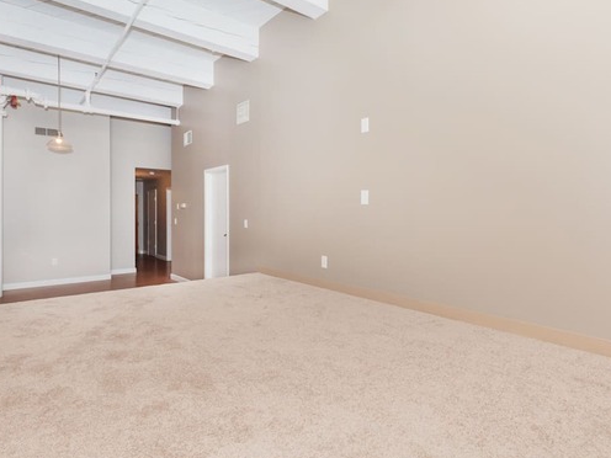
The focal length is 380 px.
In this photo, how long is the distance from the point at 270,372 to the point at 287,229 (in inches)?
112

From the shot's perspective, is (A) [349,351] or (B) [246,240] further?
(B) [246,240]

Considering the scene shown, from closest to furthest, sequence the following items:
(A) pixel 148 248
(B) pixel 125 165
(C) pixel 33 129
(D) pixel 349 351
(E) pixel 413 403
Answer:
(E) pixel 413 403, (D) pixel 349 351, (C) pixel 33 129, (B) pixel 125 165, (A) pixel 148 248

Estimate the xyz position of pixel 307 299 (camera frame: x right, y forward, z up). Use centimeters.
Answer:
(3, 374, -70)

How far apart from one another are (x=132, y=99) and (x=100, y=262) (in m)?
3.56

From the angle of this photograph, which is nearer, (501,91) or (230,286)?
(501,91)

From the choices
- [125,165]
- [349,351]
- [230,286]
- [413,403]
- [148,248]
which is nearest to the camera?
[413,403]

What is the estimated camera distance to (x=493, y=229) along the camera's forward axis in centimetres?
277

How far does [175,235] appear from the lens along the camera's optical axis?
27.4 feet

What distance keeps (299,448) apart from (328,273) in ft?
9.44

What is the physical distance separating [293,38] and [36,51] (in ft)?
14.2

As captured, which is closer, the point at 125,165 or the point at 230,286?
the point at 230,286

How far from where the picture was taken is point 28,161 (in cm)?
753

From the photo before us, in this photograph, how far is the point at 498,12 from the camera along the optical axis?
2.66 m

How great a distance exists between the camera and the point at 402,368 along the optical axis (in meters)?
2.11

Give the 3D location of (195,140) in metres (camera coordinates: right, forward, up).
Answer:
(-2.15, 7.49, 1.74)

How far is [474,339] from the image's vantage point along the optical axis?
2.58 m

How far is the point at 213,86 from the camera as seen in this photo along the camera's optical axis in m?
6.65

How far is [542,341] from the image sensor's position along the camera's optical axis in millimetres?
2526

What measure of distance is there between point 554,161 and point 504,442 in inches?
73.0

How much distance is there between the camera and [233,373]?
2.09m

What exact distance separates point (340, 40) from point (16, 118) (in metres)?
6.71

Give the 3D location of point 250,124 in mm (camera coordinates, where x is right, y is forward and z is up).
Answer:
(-799, 5570, 1544)
